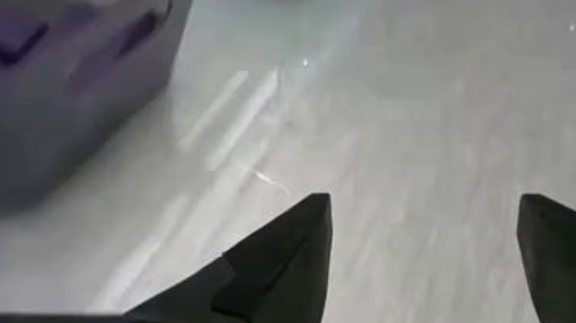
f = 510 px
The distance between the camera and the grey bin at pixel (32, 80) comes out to 184 millimetres.
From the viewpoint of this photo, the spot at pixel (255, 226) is 235 millimetres away.
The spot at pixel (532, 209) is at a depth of 92 millimetres.
